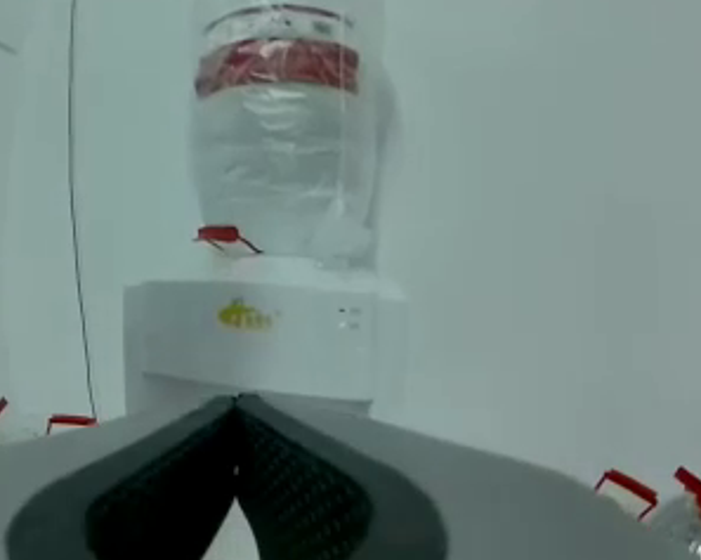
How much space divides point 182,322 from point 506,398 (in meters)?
0.568

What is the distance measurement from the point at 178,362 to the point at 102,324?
0.464 meters

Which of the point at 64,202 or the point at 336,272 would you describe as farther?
the point at 64,202

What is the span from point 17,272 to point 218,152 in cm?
74.4

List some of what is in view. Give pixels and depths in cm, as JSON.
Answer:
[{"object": "upturned bottle", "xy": [289, 86], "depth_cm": 35.2}]

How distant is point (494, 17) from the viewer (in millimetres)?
573

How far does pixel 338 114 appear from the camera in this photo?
380 mm

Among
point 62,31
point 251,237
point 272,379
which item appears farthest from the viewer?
point 62,31

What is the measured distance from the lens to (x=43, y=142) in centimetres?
60.6

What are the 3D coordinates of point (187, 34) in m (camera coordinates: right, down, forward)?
(-0.314, -0.513, 0.577)

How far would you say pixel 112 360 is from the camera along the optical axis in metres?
0.663

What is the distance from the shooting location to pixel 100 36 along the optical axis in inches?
22.59

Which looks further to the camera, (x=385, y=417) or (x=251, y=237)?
(x=251, y=237)

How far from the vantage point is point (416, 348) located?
64.5 cm

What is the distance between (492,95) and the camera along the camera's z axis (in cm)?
59.3

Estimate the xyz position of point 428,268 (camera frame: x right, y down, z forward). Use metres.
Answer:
(0.132, -0.019, 0.631)

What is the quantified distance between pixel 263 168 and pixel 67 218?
60.0cm

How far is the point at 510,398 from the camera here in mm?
651
